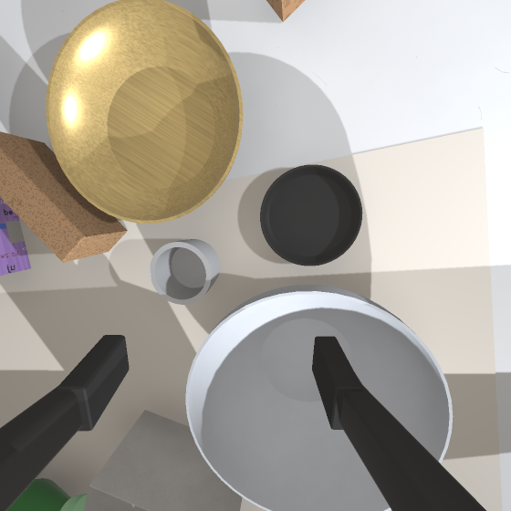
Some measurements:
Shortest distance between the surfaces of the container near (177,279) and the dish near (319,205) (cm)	3.7
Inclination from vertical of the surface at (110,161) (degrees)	56
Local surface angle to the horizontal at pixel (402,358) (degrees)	54
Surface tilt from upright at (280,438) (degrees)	44
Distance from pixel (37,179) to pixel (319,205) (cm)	17.7
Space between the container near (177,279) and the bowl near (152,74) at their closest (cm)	1.4
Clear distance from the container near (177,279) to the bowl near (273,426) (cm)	2.2
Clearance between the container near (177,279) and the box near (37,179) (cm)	3.6
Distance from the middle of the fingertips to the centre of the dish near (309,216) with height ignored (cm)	6.3
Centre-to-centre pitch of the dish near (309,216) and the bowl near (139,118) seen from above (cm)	11.5
